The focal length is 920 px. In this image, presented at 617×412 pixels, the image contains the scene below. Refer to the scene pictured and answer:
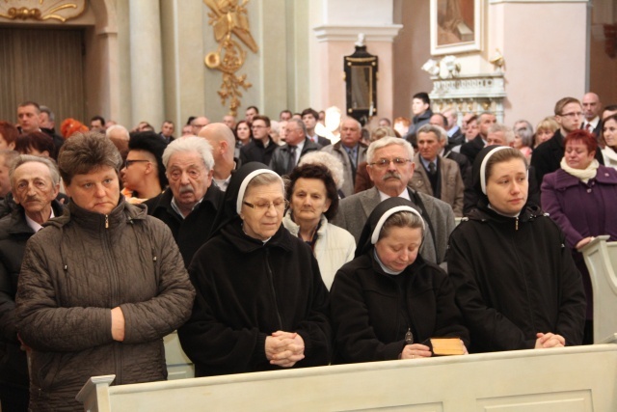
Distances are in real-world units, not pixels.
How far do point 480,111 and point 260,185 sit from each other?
10639 millimetres

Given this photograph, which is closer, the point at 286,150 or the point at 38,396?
the point at 38,396

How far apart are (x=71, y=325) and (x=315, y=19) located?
14.1 metres

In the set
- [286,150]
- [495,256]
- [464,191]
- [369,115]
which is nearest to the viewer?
[495,256]

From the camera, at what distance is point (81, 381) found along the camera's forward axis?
3.52 m

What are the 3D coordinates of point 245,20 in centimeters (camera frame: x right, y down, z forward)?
(-119, -350, 1731)

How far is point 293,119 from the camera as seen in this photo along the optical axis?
1070 cm

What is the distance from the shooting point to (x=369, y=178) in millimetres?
6742

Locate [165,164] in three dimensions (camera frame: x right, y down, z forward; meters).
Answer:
(-0.84, -0.24, 5.35)

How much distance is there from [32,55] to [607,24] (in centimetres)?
1070

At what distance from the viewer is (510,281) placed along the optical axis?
4211 mm

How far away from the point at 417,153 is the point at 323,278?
3.23m

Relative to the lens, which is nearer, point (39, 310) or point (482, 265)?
point (39, 310)

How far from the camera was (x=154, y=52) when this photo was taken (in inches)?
654

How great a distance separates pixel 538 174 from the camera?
329 inches

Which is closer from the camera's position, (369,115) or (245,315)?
(245,315)

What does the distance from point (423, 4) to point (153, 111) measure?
24.3 feet

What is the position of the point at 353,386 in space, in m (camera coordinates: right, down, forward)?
(0.16, 0.66, 3.34)

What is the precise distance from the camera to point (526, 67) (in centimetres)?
1400

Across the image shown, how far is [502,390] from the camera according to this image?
349 cm

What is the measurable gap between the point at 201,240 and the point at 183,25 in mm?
12256

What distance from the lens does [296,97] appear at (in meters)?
17.8

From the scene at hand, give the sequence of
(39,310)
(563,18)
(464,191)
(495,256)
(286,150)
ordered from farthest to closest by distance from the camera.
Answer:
(563,18) > (286,150) > (464,191) > (495,256) > (39,310)
